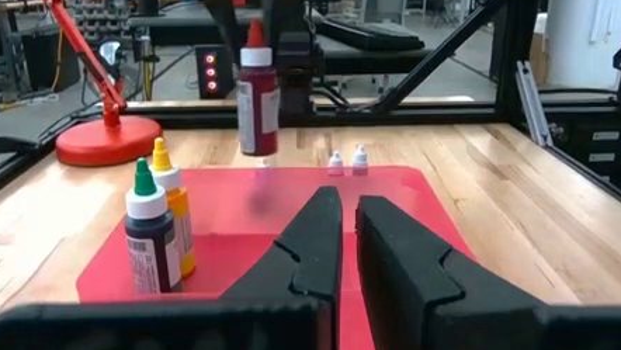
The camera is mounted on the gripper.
- The bottle at <256, 103> is how far from the camera, in millimeters? Digits only.
= 405
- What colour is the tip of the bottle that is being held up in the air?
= Red.
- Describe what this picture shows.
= Dark gripper fingers point toward a wooden table with a red mat and several small bottles, while another bottle is held up in the air at the back.
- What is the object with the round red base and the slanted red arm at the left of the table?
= It looks like the base and arm of a desk lamp.
- Tell me which way, left or right, the TCP should go for the bottle at <256, 103>.
= left
